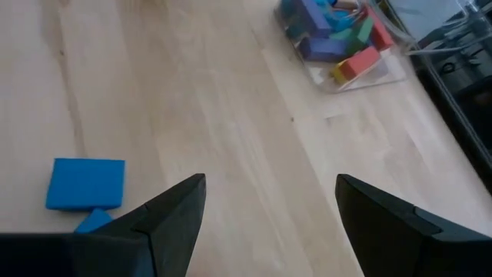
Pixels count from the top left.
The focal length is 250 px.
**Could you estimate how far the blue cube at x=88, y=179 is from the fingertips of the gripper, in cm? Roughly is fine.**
11 cm.

